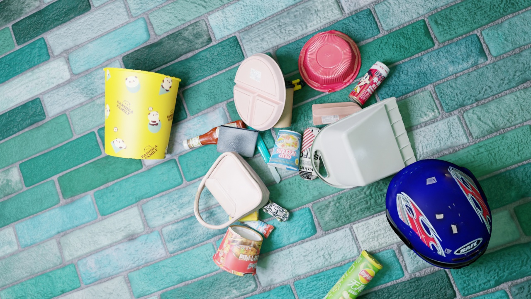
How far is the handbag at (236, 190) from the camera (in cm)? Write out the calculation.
Opposite edges: (196, 217), (256, 173)
Real size ≈ 22.7 cm
Size in the image = √((256 - 196)² + (217 - 173)²) = 74 px
Focal length ≈ 380 px
Depth = focal length × real size / size in the image = 380 × 22.7 / 74 = 116.6 cm
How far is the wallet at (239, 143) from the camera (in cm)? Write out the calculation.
Opposite edges: (218, 137), (256, 144)
Real size ≈ 11.9 cm
Size in the image = √((256 - 218)² + (144 - 137)²) = 39 px
Depth = focal length × real size / size in the image = 380 × 11.9 / 39 = 115.9 cm
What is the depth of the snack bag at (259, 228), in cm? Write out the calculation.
Opposite edges: (241, 222), (266, 238)
Real size ≈ 9.3 cm
Size in the image = √((266 - 241)² + (238 - 222)²) = 30 px
Depth = focal length × real size / size in the image = 380 × 9.3 / 30 = 117.8 cm
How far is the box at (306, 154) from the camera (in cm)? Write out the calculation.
Opposite edges: (313, 127), (308, 180)
Real size ≈ 16.1 cm
Size in the image = √((313 - 308)² + (180 - 127)²) = 53 px
Depth = focal length × real size / size in the image = 380 × 16.1 / 53 = 115.4 cm
